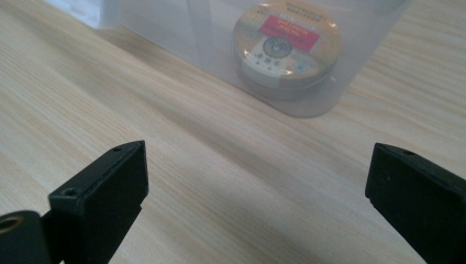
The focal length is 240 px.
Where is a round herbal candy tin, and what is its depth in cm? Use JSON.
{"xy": [287, 39], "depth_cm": 17.0}
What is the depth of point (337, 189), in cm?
14.0
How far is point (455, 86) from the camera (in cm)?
17.0
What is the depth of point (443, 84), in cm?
17.0
